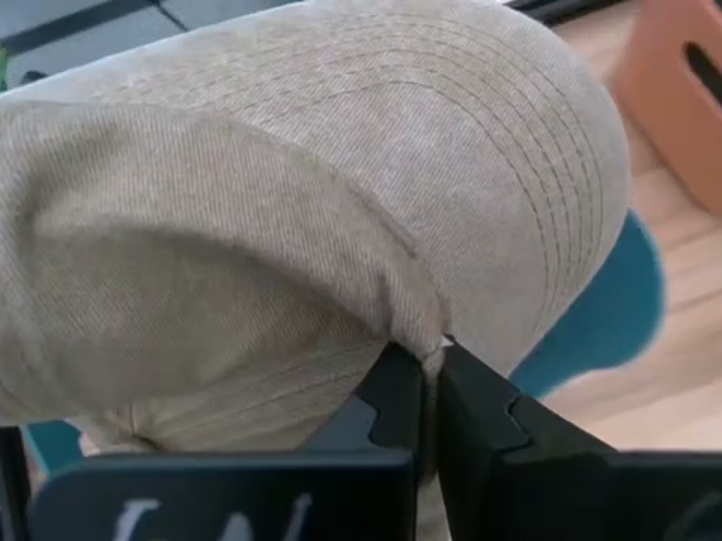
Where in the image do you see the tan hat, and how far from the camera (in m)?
(257, 226), 0.090 m

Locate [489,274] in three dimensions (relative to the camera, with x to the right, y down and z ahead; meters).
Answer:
(0.030, 0.001, 0.113)

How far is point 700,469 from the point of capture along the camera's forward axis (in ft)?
0.110

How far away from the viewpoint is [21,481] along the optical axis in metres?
0.318

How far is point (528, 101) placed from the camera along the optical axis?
0.375ft

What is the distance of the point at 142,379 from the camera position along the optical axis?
0.111 meters

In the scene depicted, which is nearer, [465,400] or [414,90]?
[465,400]

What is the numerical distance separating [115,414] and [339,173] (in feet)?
0.263

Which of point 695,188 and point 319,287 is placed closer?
point 319,287

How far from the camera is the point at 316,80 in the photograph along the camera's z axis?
10.7 cm

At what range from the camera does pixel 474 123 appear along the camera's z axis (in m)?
0.110

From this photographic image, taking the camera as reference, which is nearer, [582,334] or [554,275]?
[554,275]

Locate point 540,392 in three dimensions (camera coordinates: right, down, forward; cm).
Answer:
(9.0, 6.2, 24.0)

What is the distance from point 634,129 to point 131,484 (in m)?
0.386

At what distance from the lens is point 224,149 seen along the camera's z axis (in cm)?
9.4

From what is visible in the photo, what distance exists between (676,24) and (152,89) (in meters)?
0.285

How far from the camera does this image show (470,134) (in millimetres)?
109

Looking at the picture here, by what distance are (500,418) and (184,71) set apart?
9.9cm
